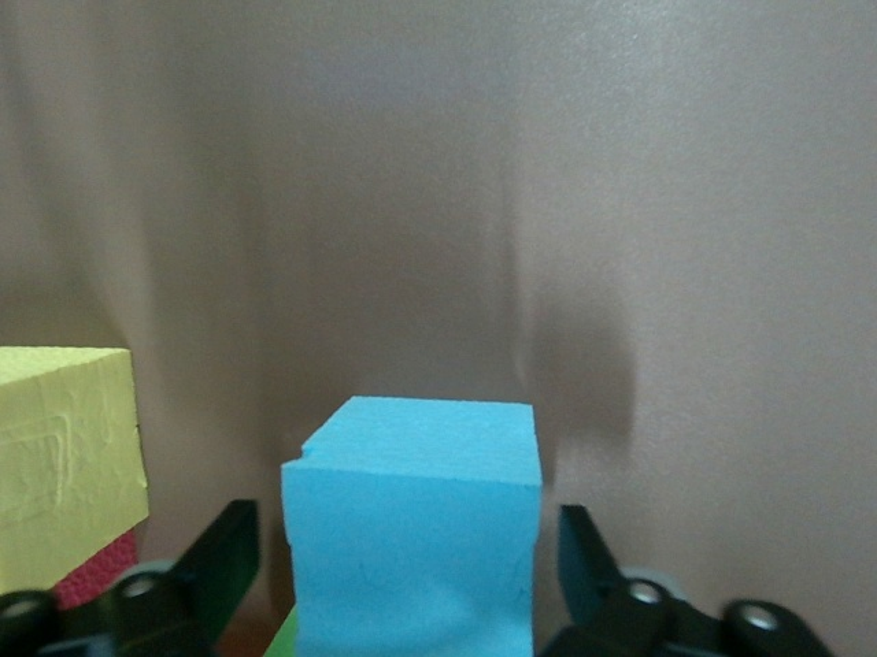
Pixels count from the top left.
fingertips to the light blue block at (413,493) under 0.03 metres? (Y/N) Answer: N.
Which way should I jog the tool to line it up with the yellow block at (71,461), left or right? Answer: Left.
